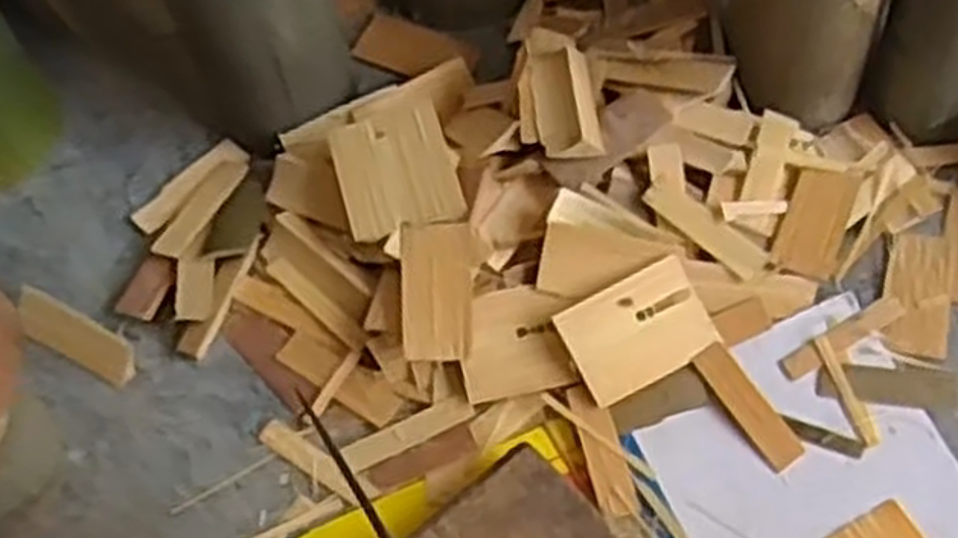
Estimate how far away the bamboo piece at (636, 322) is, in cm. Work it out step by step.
Edges: (572, 364), (700, 297)
Real size: about 7.4 cm
Size in pixels = sqrt((700 - 572)^2 + (364 - 297)^2) = 144 px
Focal length: about 1160 px
Depth = focal length * real size / size in pixels = 1160 * 7.4 / 144 = 59.6 cm
